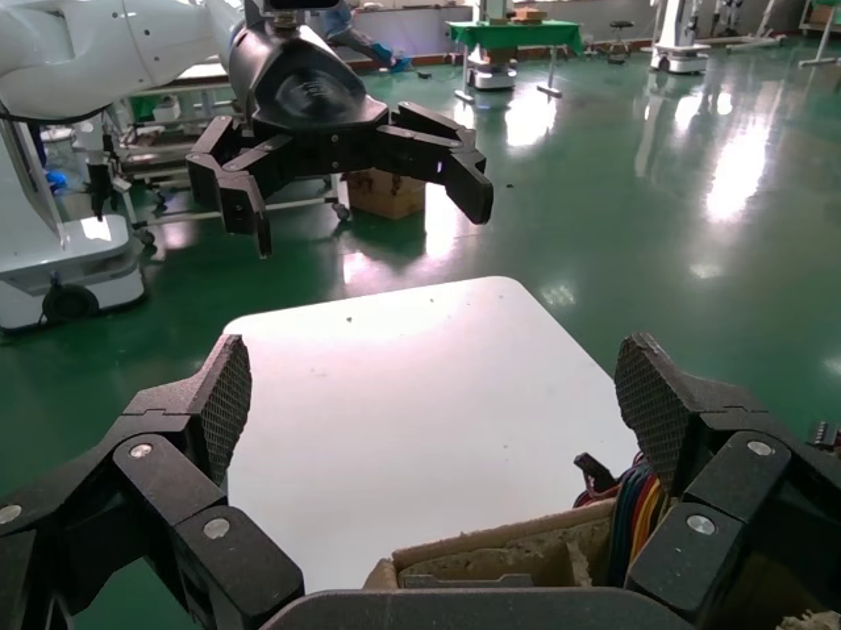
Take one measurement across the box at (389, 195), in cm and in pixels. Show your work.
True size ≈ 42.1 cm
Endpoints: (348, 185), (424, 204)
Size in the image = √((424 - 348)² + (204 - 185)²) = 78 px
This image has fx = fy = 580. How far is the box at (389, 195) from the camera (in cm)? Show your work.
Distance = focal length × true size / size in the image = 580 × 42.1 / 78 = 313.1 cm
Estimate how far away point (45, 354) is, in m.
2.021
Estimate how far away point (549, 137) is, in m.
3.823
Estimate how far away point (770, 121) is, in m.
4.000
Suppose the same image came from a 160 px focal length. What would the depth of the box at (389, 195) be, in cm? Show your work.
Distance = focal length × true size / size in the image = 160 × 42.1 / 78 = 86.4 cm
